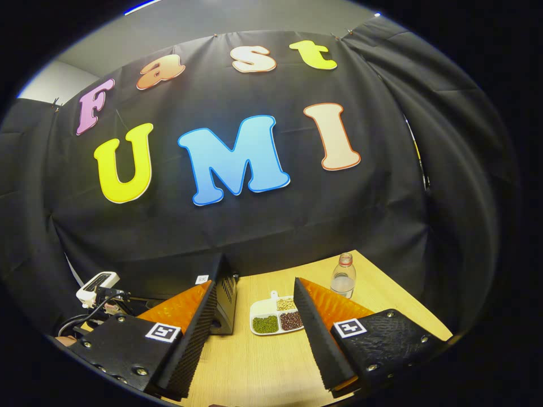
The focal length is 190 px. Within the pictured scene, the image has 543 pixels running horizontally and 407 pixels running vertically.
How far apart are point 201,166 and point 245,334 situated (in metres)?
0.59

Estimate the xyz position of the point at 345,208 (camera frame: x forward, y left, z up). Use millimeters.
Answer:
(654, -283, -22)

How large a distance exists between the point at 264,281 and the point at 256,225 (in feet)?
0.79

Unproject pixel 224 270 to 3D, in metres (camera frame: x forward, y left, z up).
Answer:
(0.475, 0.131, -0.219)

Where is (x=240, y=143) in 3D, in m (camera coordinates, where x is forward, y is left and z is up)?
(0.549, 0.095, 0.221)

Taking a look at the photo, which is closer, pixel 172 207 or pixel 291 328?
pixel 291 328

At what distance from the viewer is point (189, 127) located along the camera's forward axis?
515mm

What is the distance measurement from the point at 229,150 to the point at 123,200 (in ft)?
1.50

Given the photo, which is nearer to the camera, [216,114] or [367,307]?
[367,307]

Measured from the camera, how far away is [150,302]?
0.959 feet

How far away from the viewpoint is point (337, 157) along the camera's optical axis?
1.990 ft

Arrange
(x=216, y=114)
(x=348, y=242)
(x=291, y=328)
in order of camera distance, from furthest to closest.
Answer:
(x=348, y=242), (x=216, y=114), (x=291, y=328)

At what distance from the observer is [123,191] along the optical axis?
0.51m

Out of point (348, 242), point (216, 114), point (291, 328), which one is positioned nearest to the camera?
point (291, 328)

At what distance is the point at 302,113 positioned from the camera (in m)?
0.56

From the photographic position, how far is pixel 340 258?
0.36 metres

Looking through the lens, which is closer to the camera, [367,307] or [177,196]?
[367,307]

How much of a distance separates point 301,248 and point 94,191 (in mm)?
889

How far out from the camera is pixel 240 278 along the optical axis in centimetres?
64.3

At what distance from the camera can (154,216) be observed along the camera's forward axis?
54.9 cm

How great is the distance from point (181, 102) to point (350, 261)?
749mm

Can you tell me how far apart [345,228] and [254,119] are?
0.56 metres

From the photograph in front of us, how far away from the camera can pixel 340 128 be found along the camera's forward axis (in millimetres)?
588
